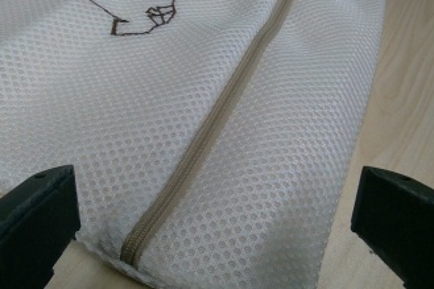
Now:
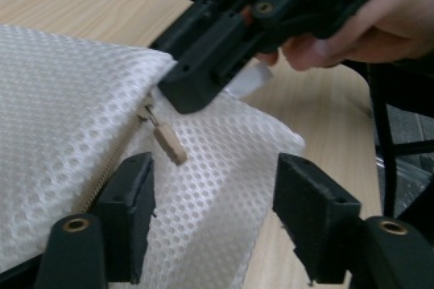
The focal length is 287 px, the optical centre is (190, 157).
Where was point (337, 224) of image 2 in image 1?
on the gripper
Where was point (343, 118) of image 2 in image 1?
out of view
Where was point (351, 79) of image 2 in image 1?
out of view
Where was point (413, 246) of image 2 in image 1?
on the gripper
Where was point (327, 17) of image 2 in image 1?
out of view
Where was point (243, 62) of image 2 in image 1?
out of view
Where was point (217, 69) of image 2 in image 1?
out of view
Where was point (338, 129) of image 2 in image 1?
out of view
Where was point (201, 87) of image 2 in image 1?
out of view
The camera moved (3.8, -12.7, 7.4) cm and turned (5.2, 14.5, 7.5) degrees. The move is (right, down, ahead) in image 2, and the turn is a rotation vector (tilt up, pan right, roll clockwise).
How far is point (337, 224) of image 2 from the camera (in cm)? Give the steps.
In image 1: it moves with the camera, so can't triangulate
Estimated depth ~ 6.7 cm
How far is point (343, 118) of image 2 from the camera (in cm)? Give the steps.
In image 1: out of view, so can't triangulate
Estimated depth ~ 25.7 cm
